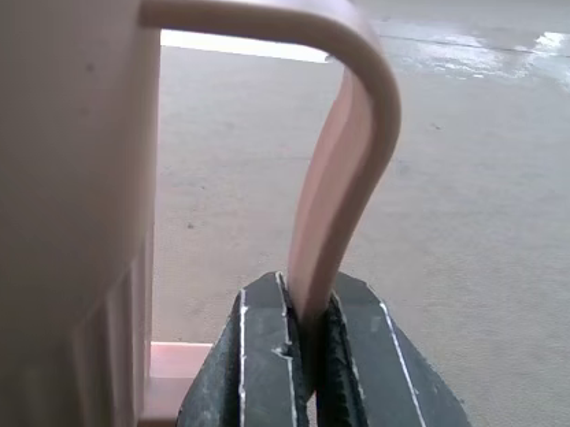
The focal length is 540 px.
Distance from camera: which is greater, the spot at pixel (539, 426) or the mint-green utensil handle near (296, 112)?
No mint-green utensil handle visible
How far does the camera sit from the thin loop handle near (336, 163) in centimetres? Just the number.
7.1
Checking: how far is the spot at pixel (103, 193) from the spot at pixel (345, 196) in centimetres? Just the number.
3.0
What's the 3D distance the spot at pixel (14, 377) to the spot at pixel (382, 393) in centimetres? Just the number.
4.5
